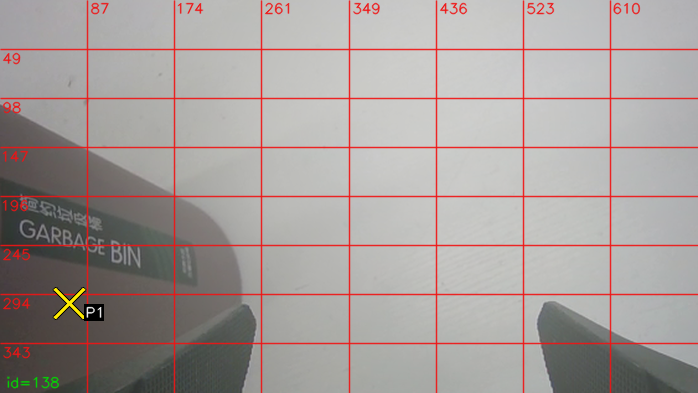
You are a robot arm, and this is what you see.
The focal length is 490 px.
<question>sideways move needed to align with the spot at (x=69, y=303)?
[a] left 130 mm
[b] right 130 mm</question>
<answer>[a] left 130 mm</answer>
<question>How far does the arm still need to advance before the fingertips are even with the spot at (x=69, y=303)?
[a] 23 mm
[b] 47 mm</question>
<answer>[a] 23 mm</answer>
